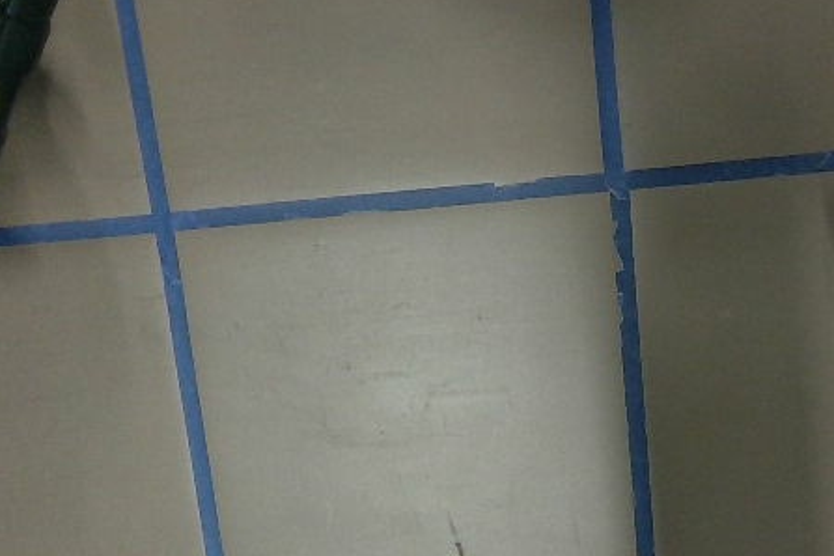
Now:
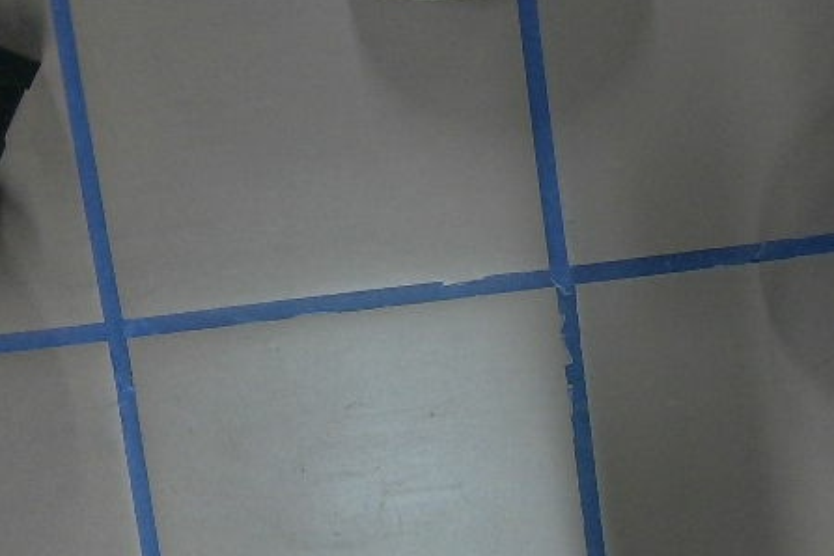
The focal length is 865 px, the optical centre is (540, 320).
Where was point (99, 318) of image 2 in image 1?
[147, 209]
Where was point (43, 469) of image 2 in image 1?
[92, 359]
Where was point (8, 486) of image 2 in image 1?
[58, 374]
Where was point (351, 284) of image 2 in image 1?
[401, 182]
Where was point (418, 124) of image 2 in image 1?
[474, 16]
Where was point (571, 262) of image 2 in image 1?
[627, 166]
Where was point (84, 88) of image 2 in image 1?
out of view
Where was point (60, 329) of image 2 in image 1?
[108, 219]
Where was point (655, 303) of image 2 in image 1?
[712, 211]
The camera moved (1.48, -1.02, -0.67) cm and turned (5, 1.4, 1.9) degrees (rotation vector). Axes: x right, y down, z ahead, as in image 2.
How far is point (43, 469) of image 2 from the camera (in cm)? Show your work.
Match in image 1: (92, 359)
Lens distortion: small
Corrected for the turn = (92, 359) rotated by (-5, -1.4, -1.9) degrees = (64, 452)
Shift in x = 64 - 43 = 21 px
Pixels from centre = 64 - 540 = -476 px
Depth = (focal length * move right - pixels from centre * move ahead) / shift = (865 * 1.48 - (-476) * (-0.67)) / 21 = (1280.2 - 318.92) / 21 = 961.28 / 21 = 45.8 cm
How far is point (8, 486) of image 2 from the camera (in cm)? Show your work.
Match in image 1: (58, 374)
Lens distortion: small
Corrected for the turn = (58, 374) rotated by (-5, -1.4, -1.9) degrees = (28, 468)
Shift in x = 28 - 8 = 20 px
Pixels from centre = 28 - 540 = -512 px
Depth = (focal length * move right - pixels from centre * move ahead) / shift = (865 * 1.48 - (-512) * (-0.67)) / 20 = (1280.2 - 343.04) / 20 = 937.16 / 20 = 46.9 cm
